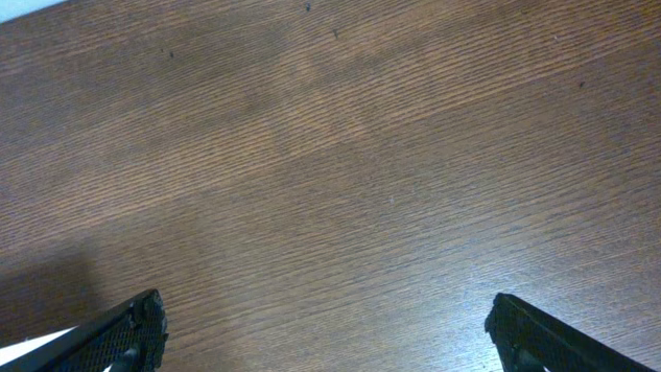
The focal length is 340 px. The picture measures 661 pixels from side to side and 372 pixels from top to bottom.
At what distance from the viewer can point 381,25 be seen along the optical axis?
219 mm

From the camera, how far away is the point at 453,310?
22.6 cm

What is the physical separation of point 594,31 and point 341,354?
10.56 inches

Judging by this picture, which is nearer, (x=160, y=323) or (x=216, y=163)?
(x=160, y=323)

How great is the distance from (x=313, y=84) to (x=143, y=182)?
0.13 meters

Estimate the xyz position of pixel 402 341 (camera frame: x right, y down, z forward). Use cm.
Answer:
(4.8, 10.4, 22.7)

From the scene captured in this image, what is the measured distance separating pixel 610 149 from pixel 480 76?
0.10 m

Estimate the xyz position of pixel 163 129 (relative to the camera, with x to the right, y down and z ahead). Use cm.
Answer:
(-11.1, -3.8, 22.3)

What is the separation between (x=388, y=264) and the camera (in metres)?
0.23

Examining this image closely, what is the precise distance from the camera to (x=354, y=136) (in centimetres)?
22.2

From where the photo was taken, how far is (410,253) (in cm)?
22.4

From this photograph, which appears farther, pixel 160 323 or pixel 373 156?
pixel 373 156

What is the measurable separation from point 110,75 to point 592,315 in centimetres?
35.8

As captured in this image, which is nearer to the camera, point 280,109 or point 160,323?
point 160,323

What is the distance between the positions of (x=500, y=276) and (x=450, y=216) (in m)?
0.05

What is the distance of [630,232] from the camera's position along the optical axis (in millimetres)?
222

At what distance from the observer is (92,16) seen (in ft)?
0.72

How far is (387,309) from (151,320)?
16.9 cm

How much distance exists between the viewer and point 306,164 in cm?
22.3

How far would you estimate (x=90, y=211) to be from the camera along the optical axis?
0.741 ft

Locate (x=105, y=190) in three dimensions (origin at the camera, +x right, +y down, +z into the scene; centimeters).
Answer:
(-15.1, 0.3, 22.5)
